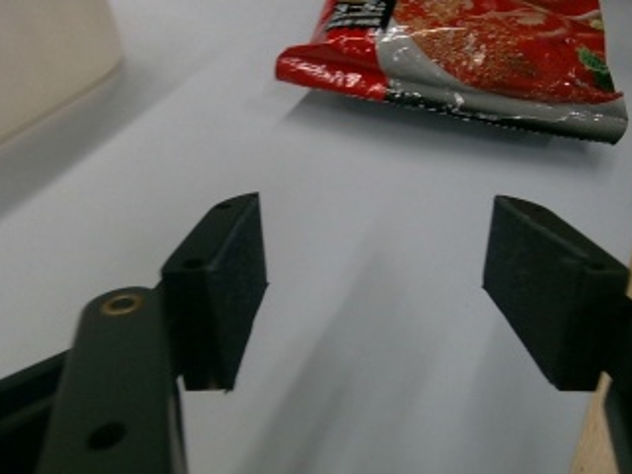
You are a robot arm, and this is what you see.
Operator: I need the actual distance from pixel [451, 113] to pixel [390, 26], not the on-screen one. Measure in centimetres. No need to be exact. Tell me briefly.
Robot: About 5 cm apart.
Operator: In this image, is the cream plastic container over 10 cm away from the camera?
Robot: yes
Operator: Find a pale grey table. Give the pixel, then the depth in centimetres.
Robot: [374, 178], 19 cm
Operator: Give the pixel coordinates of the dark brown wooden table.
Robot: I don't see a dark brown wooden table.
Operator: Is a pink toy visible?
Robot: no
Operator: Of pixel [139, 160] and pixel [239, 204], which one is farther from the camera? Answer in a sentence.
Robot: That would be pixel [139, 160].
